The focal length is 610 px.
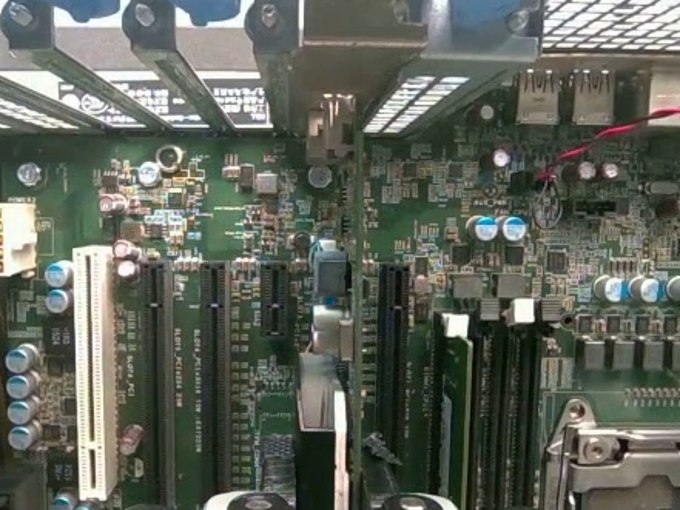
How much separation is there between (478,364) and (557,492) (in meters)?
0.05

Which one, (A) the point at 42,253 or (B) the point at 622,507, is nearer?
(A) the point at 42,253

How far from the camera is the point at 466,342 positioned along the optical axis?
19.5 centimetres

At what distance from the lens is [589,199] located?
8.49 inches

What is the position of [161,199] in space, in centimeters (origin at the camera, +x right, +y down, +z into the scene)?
(-6.2, -1.9, 20.7)

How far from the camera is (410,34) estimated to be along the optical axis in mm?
99

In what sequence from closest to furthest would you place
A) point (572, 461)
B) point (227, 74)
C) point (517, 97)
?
1. point (227, 74)
2. point (517, 97)
3. point (572, 461)

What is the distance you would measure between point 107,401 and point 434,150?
0.14 m

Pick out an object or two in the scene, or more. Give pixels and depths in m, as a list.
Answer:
- gpu (319,455): 0.130 m
- green motherboard (252,275): 0.210 m

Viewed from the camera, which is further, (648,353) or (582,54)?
(648,353)

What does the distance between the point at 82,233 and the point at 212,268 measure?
0.153 ft

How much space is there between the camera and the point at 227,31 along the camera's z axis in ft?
0.33

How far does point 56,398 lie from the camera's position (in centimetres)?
20.7

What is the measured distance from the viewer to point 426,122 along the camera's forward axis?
0.584 ft

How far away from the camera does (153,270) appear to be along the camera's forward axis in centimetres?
20.4

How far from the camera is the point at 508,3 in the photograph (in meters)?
0.09

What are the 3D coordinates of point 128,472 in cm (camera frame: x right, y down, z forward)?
(-7.6, 7.8, 21.0)

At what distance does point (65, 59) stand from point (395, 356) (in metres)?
0.15
